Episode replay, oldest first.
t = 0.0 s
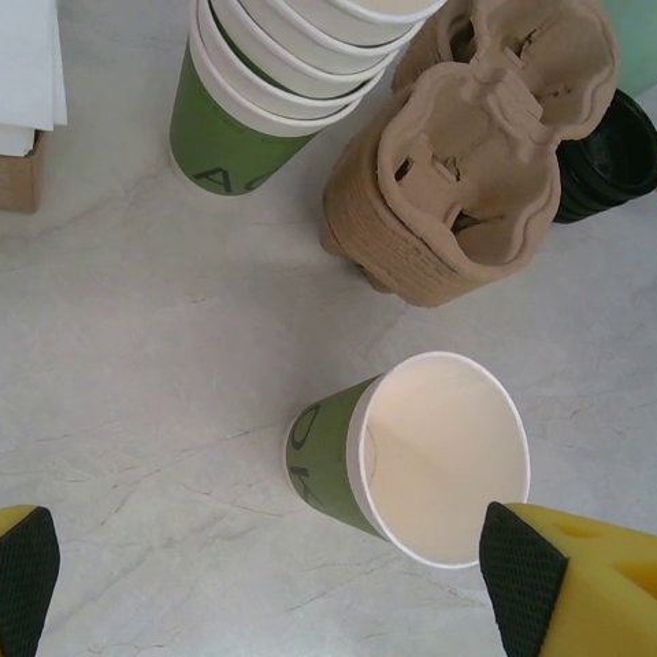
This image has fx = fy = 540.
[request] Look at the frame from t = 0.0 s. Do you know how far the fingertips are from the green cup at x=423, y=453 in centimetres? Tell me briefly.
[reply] roughly 21.5cm
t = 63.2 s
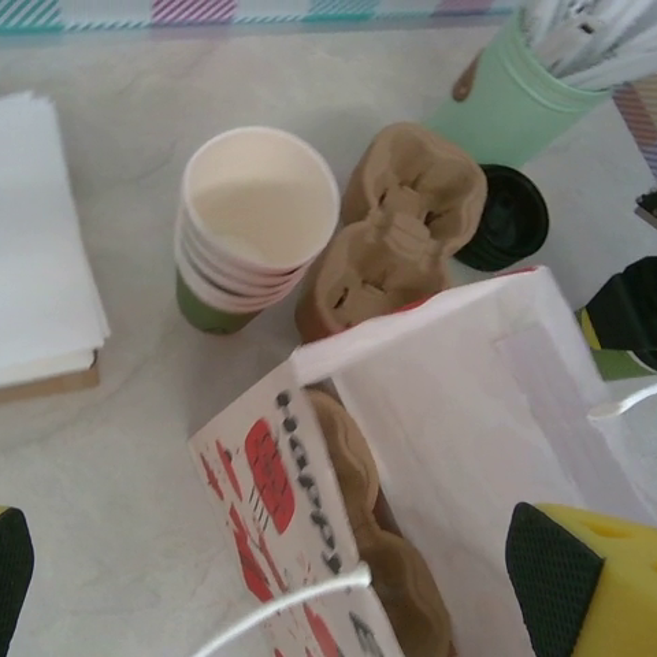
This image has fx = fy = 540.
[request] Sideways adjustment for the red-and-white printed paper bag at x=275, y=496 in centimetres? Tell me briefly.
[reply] 0.4cm right, roughly.
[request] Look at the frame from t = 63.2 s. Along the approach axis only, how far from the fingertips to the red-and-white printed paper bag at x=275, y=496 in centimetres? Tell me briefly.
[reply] Around 10.5cm to go.
